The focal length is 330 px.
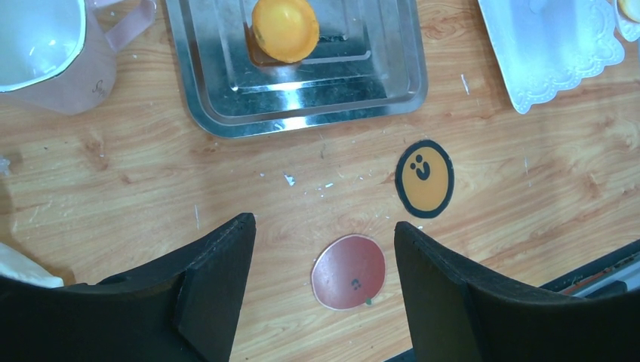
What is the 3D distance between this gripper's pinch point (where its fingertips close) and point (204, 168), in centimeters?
18.9

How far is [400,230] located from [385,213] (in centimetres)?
23.1

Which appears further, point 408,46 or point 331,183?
point 408,46

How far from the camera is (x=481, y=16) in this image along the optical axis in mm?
413

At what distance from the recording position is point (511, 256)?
43.6 cm

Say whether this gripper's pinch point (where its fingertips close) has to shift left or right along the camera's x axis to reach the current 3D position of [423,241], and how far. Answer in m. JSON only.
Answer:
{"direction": "right", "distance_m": 0.034}

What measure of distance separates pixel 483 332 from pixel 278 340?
0.30 m

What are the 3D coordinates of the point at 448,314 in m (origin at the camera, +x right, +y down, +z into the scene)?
(0.031, 0.033, 0.083)

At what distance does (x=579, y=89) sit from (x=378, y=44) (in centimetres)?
34.4

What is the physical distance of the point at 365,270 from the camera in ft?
1.17

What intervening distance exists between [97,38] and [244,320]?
25.6 centimetres

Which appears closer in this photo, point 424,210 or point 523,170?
point 424,210

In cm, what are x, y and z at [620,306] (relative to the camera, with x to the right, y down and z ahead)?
(3.6, 1.5, 3.9)

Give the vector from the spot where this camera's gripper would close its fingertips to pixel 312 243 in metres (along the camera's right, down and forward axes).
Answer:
(-0.013, 0.042, 0.187)

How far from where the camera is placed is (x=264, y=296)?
0.32 metres

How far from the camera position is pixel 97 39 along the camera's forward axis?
0.19m

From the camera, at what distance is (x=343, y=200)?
348 millimetres

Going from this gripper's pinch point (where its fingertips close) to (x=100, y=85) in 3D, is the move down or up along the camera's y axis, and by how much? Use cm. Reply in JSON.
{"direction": "up", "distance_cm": 8.7}

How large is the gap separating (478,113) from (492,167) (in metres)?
0.07

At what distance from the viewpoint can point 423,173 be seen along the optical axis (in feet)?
1.25

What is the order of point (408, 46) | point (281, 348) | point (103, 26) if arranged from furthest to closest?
point (408, 46), point (281, 348), point (103, 26)

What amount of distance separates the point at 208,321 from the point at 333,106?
0.910ft

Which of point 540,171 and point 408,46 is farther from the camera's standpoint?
point 540,171

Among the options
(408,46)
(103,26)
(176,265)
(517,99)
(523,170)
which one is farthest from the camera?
(523,170)

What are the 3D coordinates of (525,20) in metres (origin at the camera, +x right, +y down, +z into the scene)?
(0.270, -0.222, 0.435)

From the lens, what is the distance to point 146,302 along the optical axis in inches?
2.38

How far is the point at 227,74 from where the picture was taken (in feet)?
0.99
